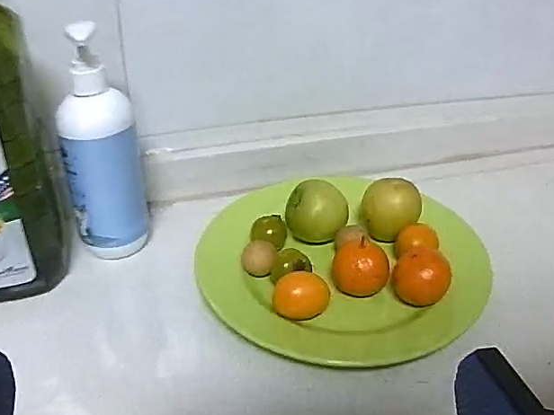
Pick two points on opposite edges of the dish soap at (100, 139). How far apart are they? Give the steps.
Real span ≈ 5.6 cm
Edge pixels: (60, 146), (135, 134)
Apparent span = √((135 − 60)² + (146 − 134)²) = 76 px
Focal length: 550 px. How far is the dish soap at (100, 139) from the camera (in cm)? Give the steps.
Depth = focal length × real span / apparent span = 550 × 5.6 / 76 = 40.5 cm
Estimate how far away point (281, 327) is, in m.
0.35
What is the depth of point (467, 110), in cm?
54.8
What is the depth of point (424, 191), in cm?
51.1
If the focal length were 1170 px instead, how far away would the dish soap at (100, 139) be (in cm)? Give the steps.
Depth = focal length × real span / apparent span = 1170 × 5.6 / 76 = 86.2 cm
